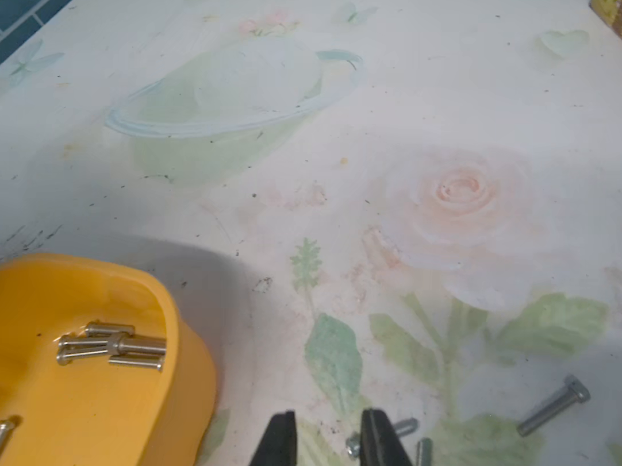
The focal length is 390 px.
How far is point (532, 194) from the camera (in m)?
0.246
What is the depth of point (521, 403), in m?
0.187
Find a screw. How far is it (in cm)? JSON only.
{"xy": [574, 392], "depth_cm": 18.2}
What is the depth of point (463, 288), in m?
0.224
